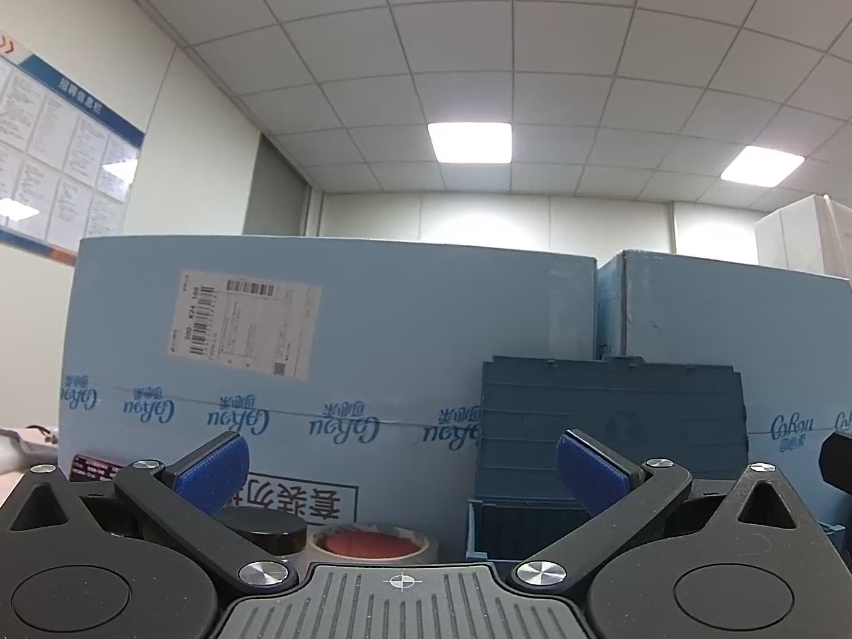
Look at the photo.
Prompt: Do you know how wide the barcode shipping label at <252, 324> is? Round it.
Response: The barcode shipping label at <252, 324> measures 7cm across.

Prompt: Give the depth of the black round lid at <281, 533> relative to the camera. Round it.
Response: The black round lid at <281, 533> has a depth from the camera of 23cm.

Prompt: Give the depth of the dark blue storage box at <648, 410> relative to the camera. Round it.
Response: From the lens, the dark blue storage box at <648, 410> is about 30cm away.

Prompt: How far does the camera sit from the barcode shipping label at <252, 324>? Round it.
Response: From where the picture was taken, the barcode shipping label at <252, 324> is about 37cm away.

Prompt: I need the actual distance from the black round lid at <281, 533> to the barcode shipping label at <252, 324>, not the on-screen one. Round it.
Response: The actual distance between the black round lid at <281, 533> and the barcode shipping label at <252, 324> is close to 18cm.

